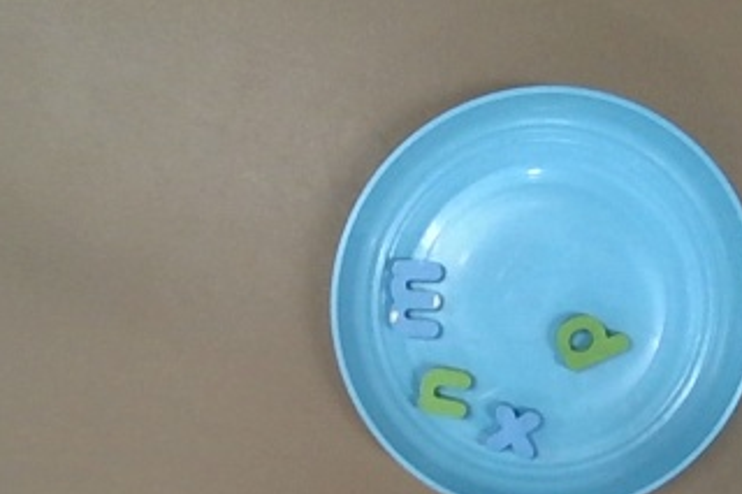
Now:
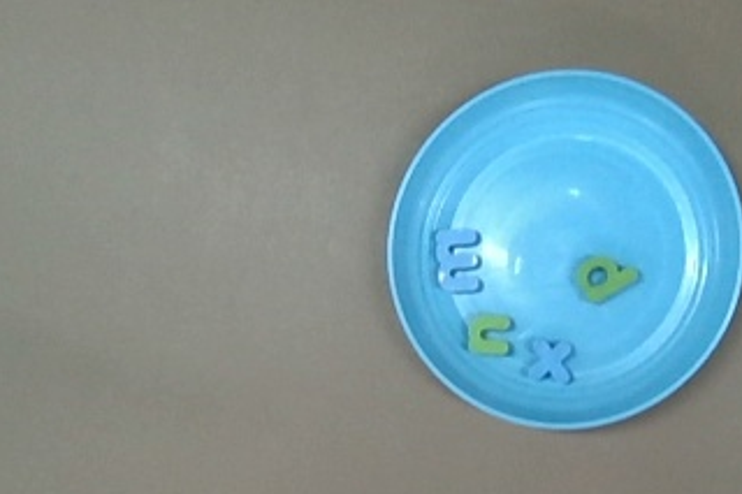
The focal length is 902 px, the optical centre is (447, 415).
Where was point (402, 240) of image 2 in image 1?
[351, 265]
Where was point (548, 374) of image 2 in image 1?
[509, 447]
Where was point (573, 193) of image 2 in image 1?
[562, 235]
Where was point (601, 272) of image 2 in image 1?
[586, 335]
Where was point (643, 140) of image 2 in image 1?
[655, 183]
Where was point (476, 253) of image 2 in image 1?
[438, 292]
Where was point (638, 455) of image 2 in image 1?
out of view
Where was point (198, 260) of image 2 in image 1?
[90, 255]
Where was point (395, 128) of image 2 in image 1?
[354, 123]
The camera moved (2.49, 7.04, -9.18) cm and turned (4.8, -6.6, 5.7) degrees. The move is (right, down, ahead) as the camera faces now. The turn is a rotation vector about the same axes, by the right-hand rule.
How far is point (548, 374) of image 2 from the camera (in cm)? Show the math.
Same point in image 1: (509, 447)
Lens distortion: small
Corrected for the turn = (509, 447) rotated by (-4.8, 6.6, -5.7) degrees = (622, 512)
Parallax in y = 512 - 374 = 138 px
Pixels from centre = 512 - 415 = 97 px
Depth = (focal length * move down - pixels from centre * move ahead) / parallax = (902 * 7.04 - 97 * (-9.18)) / 138 = (6350.08 - (-890.46)) / 138 = 7240.54 / 138 = 52.5 cm
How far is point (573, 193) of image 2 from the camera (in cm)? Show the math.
Same point in image 1: (562, 235)
Lens distortion: small
Corrected for the turn = (562, 235) rotated by (-4.8, 6.6, -5.7) degrees = (652, 294)
Parallax in y = 294 - 193 = 101 px
Pixels from centre = 294 - 415 = -121 px
Depth = (focal length * move down - pixels from centre * move ahead) / parallax = (902 * 7.04 - (-121) * (-9.18)) / 101 = (6350.08 - 1110.78) / 101 = 5239.3 / 101 = 51.9 cm
